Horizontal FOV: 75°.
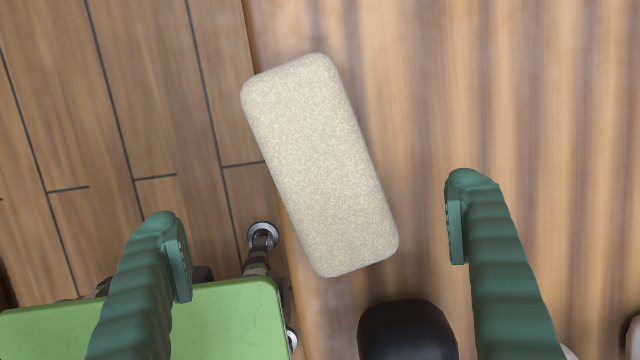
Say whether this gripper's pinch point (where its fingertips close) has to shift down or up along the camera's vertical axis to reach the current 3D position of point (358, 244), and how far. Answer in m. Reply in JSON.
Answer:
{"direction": "down", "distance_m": 0.034}

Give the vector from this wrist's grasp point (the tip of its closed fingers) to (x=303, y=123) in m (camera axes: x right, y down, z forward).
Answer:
(-0.011, -0.071, 0.114)

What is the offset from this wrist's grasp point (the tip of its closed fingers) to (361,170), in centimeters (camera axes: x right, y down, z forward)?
(3.8, -3.3, 12.6)

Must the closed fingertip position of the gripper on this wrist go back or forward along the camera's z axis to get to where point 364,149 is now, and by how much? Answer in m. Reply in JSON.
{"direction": "forward", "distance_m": 0.128}

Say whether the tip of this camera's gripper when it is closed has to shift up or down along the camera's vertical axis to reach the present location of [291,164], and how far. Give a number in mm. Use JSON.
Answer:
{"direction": "up", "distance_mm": 38}

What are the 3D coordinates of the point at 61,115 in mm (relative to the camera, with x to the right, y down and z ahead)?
(-719, -179, 1155)

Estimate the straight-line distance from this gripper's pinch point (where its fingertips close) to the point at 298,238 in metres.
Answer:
0.186

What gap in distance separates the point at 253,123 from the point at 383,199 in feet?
0.434

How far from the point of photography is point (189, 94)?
3.749 feet

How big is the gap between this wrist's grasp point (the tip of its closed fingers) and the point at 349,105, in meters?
0.151

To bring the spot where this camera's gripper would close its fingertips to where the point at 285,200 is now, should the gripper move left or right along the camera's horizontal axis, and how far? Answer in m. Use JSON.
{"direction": "left", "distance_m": 0.028}

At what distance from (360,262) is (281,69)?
184mm

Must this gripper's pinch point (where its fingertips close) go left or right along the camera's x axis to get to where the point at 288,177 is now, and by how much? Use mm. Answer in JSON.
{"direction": "left", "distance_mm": 25}

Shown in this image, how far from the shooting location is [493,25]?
365mm

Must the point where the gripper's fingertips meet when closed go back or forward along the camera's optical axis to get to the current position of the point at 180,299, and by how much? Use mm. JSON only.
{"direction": "back", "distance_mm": 36}

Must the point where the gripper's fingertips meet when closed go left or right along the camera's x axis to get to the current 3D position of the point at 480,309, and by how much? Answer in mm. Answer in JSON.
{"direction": "right", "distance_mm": 45}

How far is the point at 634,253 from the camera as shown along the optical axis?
420 mm

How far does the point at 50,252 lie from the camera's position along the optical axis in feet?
4.121

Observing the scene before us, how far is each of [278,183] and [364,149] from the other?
0.081 meters

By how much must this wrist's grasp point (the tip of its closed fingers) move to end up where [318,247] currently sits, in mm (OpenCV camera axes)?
(1, 36, 142)
